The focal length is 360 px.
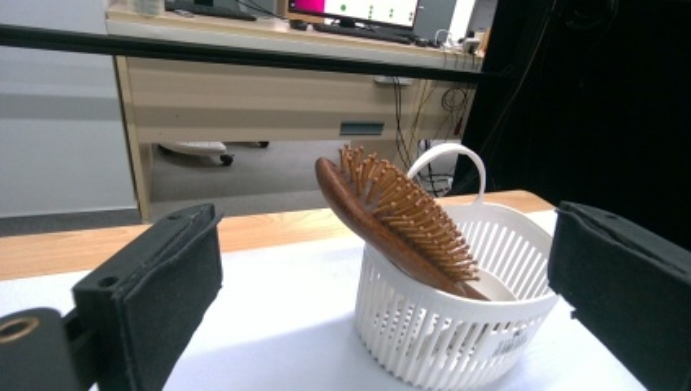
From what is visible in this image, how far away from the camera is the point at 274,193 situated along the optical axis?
5.578 feet

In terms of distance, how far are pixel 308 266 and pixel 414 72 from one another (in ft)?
3.195

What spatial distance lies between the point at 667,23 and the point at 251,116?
4.540 ft

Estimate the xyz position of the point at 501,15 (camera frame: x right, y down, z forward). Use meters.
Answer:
(0.547, -0.637, 1.240)

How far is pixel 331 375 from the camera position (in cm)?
26.5

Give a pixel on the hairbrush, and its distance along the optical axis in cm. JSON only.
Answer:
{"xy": [391, 220], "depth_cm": 18.9}

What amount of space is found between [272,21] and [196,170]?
0.811m

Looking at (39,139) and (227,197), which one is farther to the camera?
(227,197)

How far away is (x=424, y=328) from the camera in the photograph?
0.234 metres

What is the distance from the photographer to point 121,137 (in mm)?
1188

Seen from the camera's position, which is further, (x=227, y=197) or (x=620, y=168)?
(x=227, y=197)

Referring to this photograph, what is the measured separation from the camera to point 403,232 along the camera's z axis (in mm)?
195

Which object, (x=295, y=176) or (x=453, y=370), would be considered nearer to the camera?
(x=453, y=370)

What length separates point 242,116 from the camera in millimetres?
1347

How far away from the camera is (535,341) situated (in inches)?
12.77

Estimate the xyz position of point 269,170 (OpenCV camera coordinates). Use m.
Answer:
(-0.408, -0.136, 1.889)

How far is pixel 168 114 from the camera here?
1.247m

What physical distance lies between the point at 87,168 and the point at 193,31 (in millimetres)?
592
